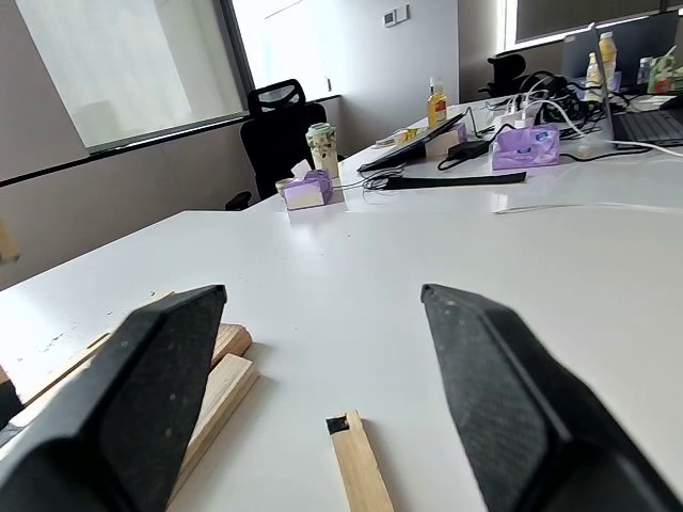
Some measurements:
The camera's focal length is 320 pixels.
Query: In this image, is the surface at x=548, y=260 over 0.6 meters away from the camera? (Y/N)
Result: N
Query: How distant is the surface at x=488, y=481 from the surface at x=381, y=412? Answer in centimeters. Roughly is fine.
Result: 19
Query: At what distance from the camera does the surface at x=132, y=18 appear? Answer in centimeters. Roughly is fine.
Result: 147
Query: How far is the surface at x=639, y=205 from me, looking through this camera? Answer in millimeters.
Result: 437
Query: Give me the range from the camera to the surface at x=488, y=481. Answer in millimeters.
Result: 69
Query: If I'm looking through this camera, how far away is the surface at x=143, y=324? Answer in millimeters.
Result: 71
